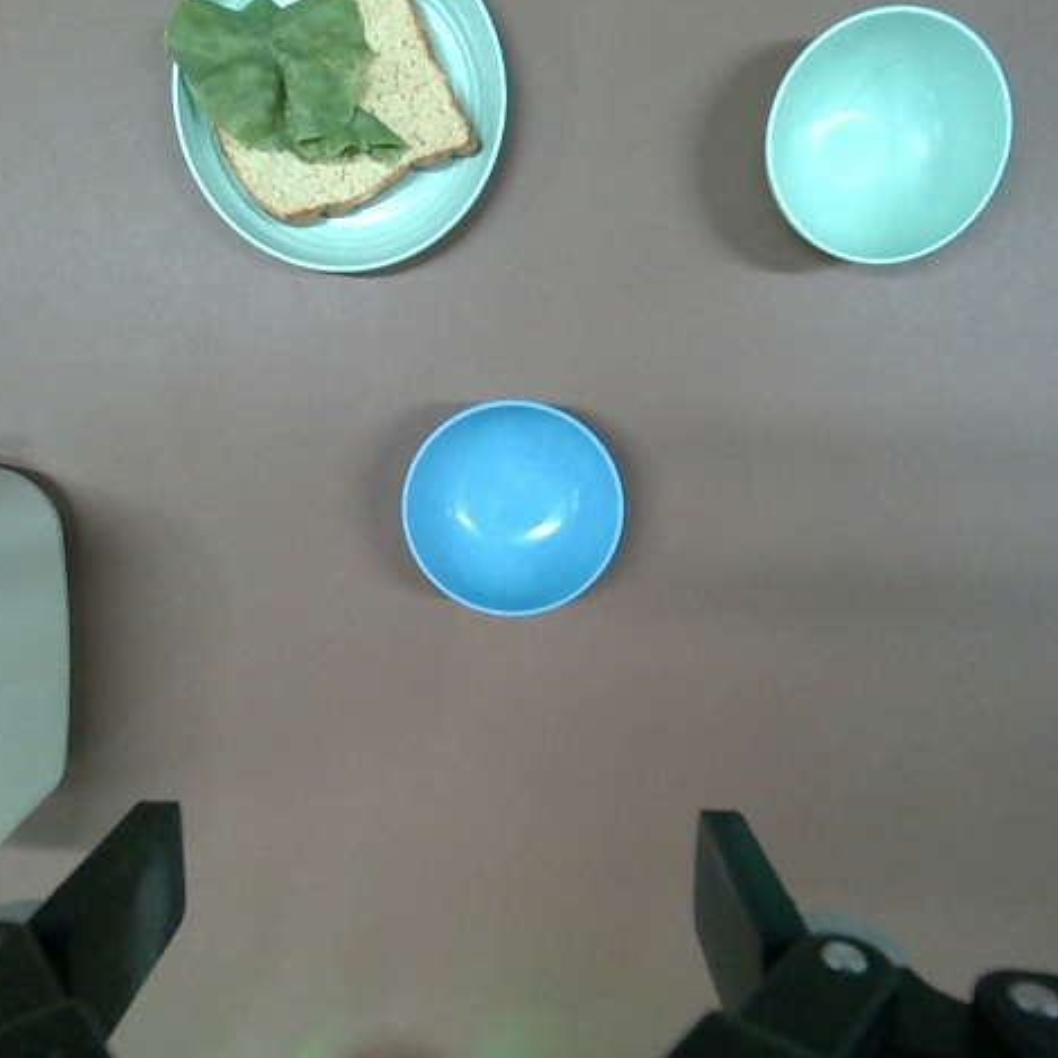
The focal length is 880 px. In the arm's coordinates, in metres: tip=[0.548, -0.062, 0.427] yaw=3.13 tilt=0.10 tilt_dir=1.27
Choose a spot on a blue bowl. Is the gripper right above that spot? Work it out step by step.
Blue bowl: at (512, 485)
Going straight down, the gripper lands at: (498, 503)
Offset right in the picture ≈ 0.010 m
Offset up in the picture ≈ 0.012 m
Picture right, in the arm's axes = (cos(yaw), sin(yaw)) = (cos(3.13), sin(3.13)) = (-1.000, 0.012)
Picture up, in the arm's axes = (-sin(yaw), cos(yaw)) = (-0.012, -1.000)
Move = offset right × picture right + offset up × picture up = 0.010 × (-1.000, 0.012) + 0.012 × (-0.012, -1.000) = (-0.010, -0.012) m
Goal = tip + move = (0.548, -0.062) + (-0.010, -0.012) = (0.538, -0.074) m
Length of the move = √((-0.010)² + (-0.012)²) = 0.016 m
Lined up (within 0.02 m)? 0.016 < 0.02, so yes
